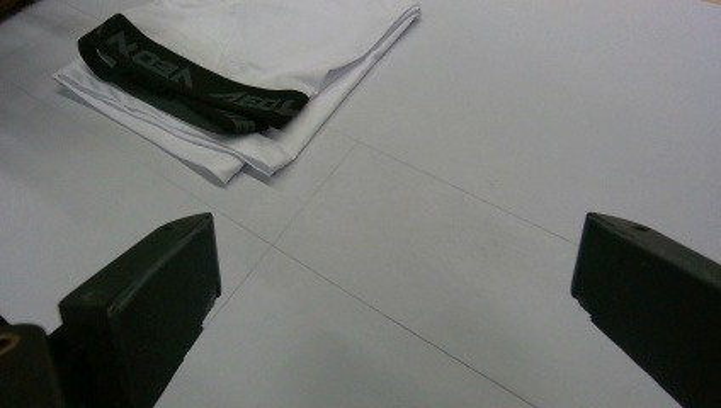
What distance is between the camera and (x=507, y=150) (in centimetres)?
24.9

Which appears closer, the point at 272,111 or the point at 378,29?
the point at 272,111

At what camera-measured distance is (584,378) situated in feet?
0.58

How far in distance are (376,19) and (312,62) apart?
0.07m

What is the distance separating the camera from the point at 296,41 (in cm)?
30.1

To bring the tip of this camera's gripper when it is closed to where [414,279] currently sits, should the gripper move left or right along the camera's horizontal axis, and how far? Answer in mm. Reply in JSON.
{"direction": "right", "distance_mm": 21}

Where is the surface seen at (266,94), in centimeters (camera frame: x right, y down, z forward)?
(-6.7, -7.8, 26.3)

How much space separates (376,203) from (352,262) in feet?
0.14

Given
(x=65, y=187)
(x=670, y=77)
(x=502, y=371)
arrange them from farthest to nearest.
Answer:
1. (x=670, y=77)
2. (x=65, y=187)
3. (x=502, y=371)

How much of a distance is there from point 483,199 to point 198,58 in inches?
9.28

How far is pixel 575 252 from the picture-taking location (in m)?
0.21

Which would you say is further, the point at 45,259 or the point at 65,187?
the point at 65,187

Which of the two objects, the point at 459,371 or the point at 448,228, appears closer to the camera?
the point at 459,371

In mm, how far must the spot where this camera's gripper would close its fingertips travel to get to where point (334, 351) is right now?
101

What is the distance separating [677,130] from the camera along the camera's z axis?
256mm

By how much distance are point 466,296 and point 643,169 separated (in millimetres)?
153

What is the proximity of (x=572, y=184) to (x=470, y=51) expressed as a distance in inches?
5.45

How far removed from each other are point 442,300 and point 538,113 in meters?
0.16

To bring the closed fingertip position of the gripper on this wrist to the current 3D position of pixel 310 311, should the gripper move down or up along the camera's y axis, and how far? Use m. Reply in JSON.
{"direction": "down", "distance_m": 0.051}

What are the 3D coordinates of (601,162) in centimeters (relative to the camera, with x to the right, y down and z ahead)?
(15.9, -2.7, 24.3)

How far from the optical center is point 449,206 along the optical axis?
227 mm

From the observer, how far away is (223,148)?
238mm

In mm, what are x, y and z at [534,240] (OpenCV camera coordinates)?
(102, 22, 215)

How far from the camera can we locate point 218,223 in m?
0.22

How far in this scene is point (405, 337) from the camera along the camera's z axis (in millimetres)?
187

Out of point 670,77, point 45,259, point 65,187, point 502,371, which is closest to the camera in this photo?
point 502,371

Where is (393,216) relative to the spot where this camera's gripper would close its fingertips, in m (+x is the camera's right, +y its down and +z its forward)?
(0.012, 0.001, 0.111)
